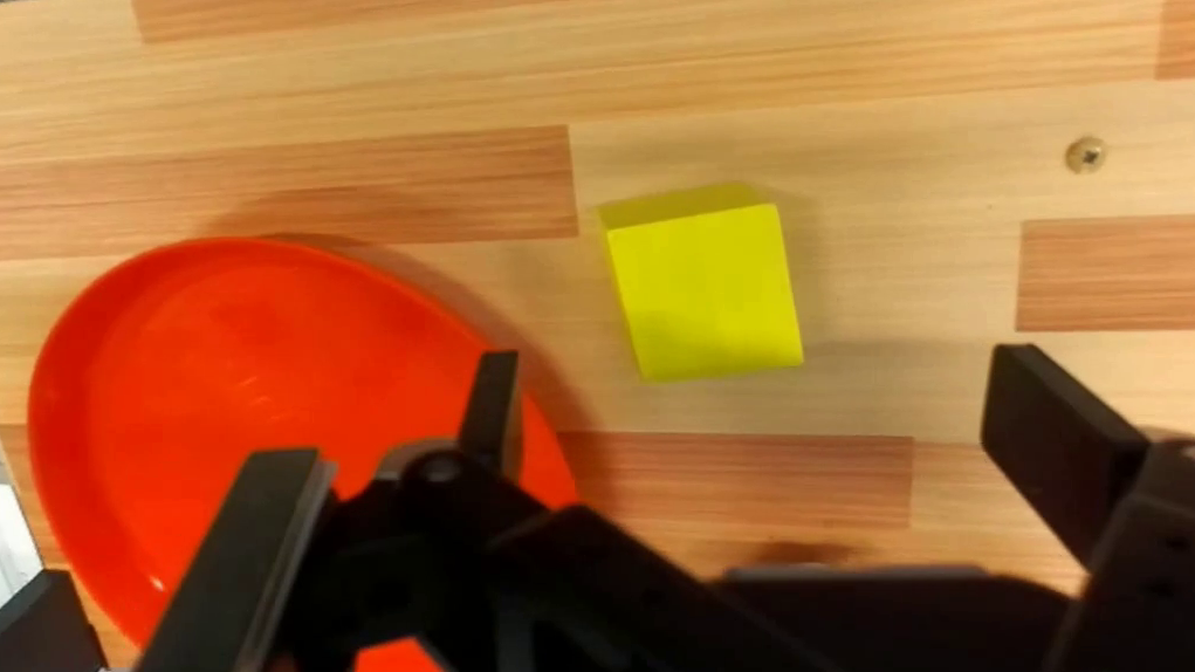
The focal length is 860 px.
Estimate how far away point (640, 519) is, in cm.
25.8
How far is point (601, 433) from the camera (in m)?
0.250
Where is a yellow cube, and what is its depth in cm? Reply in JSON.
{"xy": [706, 292], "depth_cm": 19.9}
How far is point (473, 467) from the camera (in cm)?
11.5
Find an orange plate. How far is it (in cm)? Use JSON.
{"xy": [214, 367], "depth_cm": 27.0}
